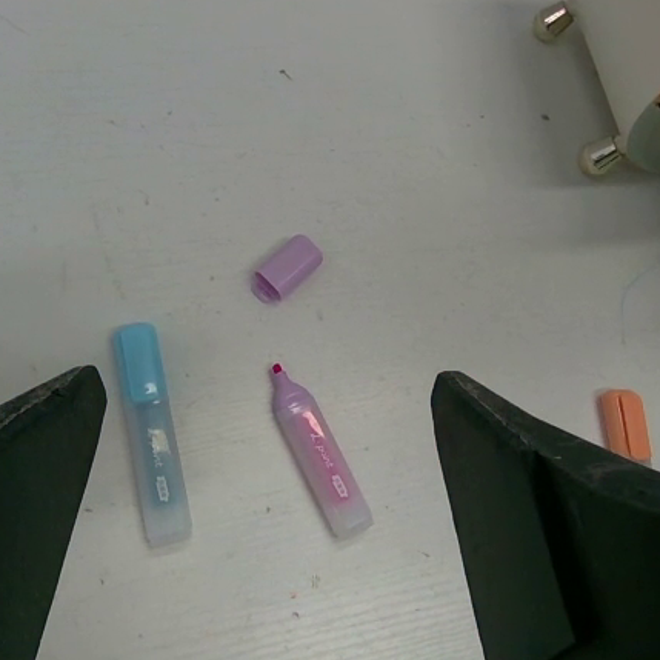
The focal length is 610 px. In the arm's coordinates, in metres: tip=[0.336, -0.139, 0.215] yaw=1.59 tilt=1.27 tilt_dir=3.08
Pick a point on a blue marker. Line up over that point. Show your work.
Blue marker: pixel (163, 497)
Where the gripper would land: (193, 474)
Gap right in the picture ≈ -0.015 m
Gap up in the picture ≈ -0.013 m
Picture right, in the arm's axes = (cos(yaw), sin(yaw)) = (cos(1.59), sin(1.59)) = (-0.019, 1.000)
Picture up, in the arm's axes = (-sin(yaw), cos(yaw)) = (-1.000, -0.019)
Move = gap right × picture right + gap up × picture up = -0.015 × (-0.019, 1.000) + (-0.013) × (-1.000, -0.019) = (0.013, -0.015) m
Goal = tip + move = (0.336, -0.139) + (0.013, -0.015) = (0.349, -0.154) m
Length of the move = √(0.013² + (-0.015)²) = 0.01985 m
Lined up before moving (within 0.02 m)? 0.01985 < 0.02, so yes
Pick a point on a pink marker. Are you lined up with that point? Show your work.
Pink marker: pixel (303, 425)
Where the gripper would land: (193, 474)
Gap right in the picture ≈ 0.059 m
Gap up in the picture ≈ 0.027 m
Picture right, in the arm's axes = (cos(yaw), sin(yaw)) = (cos(1.59), sin(1.59)) = (-0.019, 1.000)
Picture up, in the arm's axes = (-sin(yaw), cos(yaw)) = (-1.000, -0.019)
Move = gap right × picture right + gap up × picture up = 0.059 × (-0.019, 1.000) + 0.027 × (-1.000, -0.019) = (-0.028, 0.058) m
Goal = tip + move = (0.336, -0.139) + (-0.028, 0.058) = (0.308, -0.081) m
Length of the move = √((-0.028)² + 0.058²) = 0.064 m
Lined up (within 0.02 m)? 0.064 ≥ 0.02, so no
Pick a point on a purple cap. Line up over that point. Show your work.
Purple cap: pixel (296, 259)
Where the gripper would land: (193, 474)
Gap right in the picture ≈ 0.052 m
Gap up in the picture ≈ 0.124 m
Picture right, in the arm's axes = (cos(yaw), sin(yaw)) = (cos(1.59), sin(1.59)) = (-0.019, 1.000)
Picture up, in the arm's axes = (-sin(yaw), cos(yaw)) = (-1.000, -0.019)
Move = gap right × picture right + gap up × picture up = 0.052 × (-0.019, 1.000) + 0.124 × (-1.000, -0.019) = (-0.125, 0.050) m
Goal = tip + move = (0.336, -0.139) + (-0.125, 0.050) = (0.211, -0.089) m
Length of the move = √((-0.125)² + 0.050²) = 0.135 m
Lined up before moving (within 0.02 m)? 0.135 ≥ 0.02, so no
